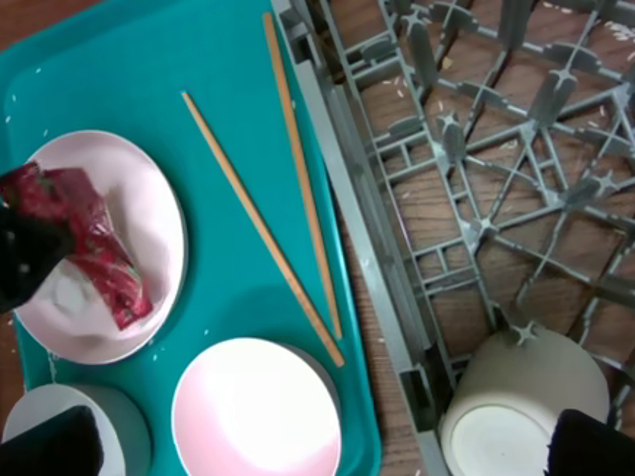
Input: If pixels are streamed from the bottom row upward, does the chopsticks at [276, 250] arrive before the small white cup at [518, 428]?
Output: No.
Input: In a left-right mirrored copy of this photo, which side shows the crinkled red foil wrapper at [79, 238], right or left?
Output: Right.
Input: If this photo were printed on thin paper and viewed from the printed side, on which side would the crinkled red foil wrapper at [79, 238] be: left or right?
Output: Left.
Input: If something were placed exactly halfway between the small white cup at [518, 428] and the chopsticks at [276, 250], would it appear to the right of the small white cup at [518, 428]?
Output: No.
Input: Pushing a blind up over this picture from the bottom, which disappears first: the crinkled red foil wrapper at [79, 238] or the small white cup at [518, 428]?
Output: The small white cup.
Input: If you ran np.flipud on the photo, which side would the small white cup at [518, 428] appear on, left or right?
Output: Right.
